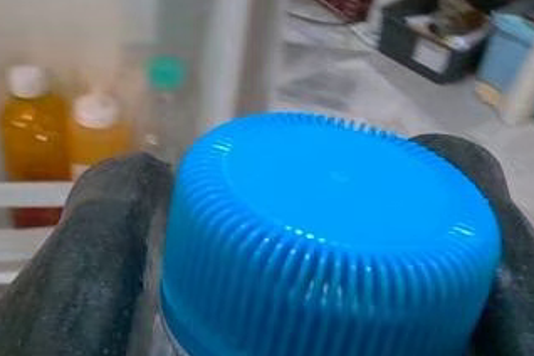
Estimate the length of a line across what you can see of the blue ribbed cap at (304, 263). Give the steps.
Real size ≈ 3.1 cm
Edge pixels: (168, 229), (480, 307)
Size in pixels = sqrt((480 - 168)^2 + (307 - 229)^2) = 322 px
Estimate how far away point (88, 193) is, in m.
0.077
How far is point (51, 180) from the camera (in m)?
0.626
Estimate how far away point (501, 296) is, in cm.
6.6
